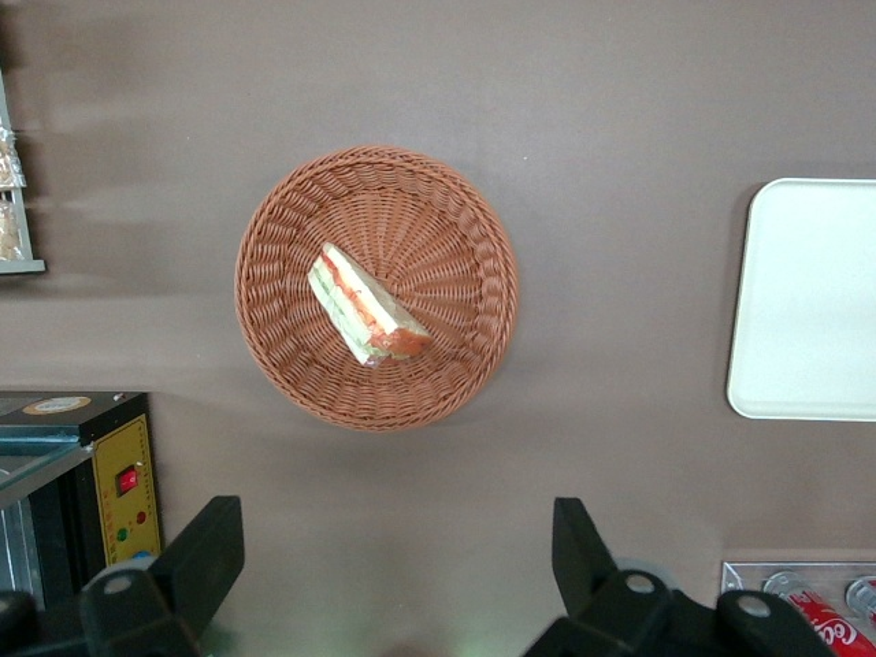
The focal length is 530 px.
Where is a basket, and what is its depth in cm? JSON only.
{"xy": [466, 204], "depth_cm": 53.7}
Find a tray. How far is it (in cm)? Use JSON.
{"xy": [808, 301], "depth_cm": 58.3}
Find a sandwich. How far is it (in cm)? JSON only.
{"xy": [366, 304], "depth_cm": 50.0}
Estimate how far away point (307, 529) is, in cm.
66.0
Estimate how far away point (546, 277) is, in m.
0.591
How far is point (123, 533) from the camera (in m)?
0.575
